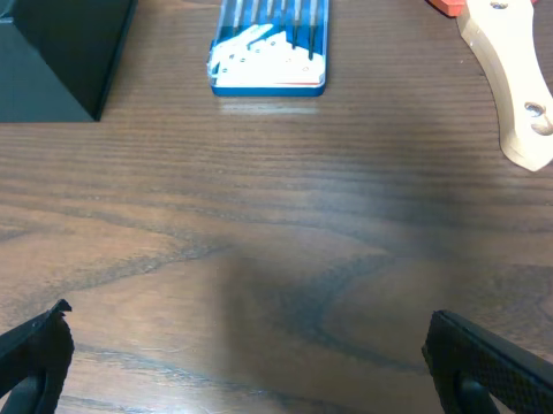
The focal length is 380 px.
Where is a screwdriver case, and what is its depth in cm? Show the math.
Pixel: (267, 56)
Opposite edges: (211, 48), (326, 48)
Size in the image = 326 − 211 = 115 px
Real size ≈ 7.2 cm
Depth = focal length × real size ÷ size in the image = 380 × 7.2 ÷ 115 = 23.8 cm
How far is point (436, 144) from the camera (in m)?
0.198
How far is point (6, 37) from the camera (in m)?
0.172
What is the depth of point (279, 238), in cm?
18.7
